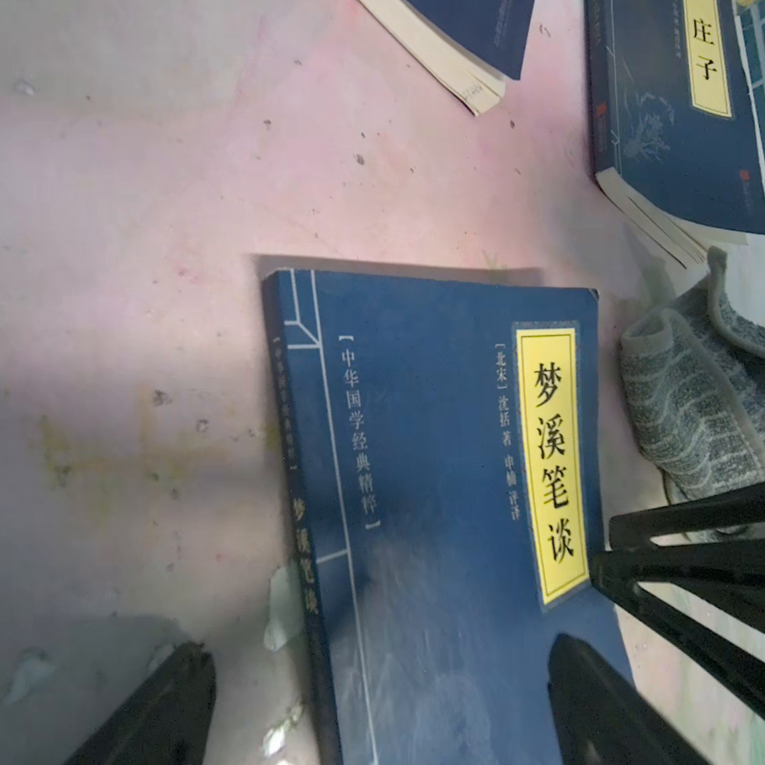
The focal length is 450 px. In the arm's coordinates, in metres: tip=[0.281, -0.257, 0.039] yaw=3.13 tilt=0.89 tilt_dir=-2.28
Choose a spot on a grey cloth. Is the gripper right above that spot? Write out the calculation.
Grey cloth: pixel (719, 385)
Where the gripper would land: (337, 626)
Error right in the picture ≈ 0.221 m
Error up in the picture ≈ 0.077 m
Picture right, in the arm's axes = (cos(yaw), sin(yaw)) = (cos(3.13), sin(3.13)) = (-1.000, 0.012)
Picture up, in the arm's axes = (-sin(yaw), cos(yaw)) = (-0.012, -1.000)
Move = error right × picture right + error up × picture up = 0.221 × (-1.000, 0.012) + 0.077 × (-0.012, -1.000) = (-0.222, -0.074) m
Goal = tip + move = (0.281, -0.257) + (-0.222, -0.074) = (0.059, -0.331) m
Length of the move = √((-0.222)² + (-0.074)²) = 0.234 m
Lined up (within 0.02 m)? 0.234 ≥ 0.02, so no
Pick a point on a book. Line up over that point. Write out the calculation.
Book: pixel (436, 381)
Where the gripper would land: (337, 626)
Error right in the picture ≈ 0.030 m
Error up in the picture ≈ 0.059 m
Picture right, in the arm's axes = (cos(yaw), sin(yaw)) = (cos(3.13), sin(3.13)) = (-1.000, 0.012)
Picture up, in the arm's axes = (-sin(yaw), cos(yaw)) = (-0.012, -1.000)
Move = error right × picture right + error up × picture up = 0.030 × (-1.000, 0.012) + 0.059 × (-0.012, -1.000) = (-0.031, -0.059) m
Goal = tip + move = (0.281, -0.257) + (-0.031, -0.059) = (0.250, -0.316) m
Length of the move = √((-0.031)² + (-0.059)²) = 0.067 m
Lined up to begin with (within 0.02 m)? 0.067 ≥ 0.02, so no
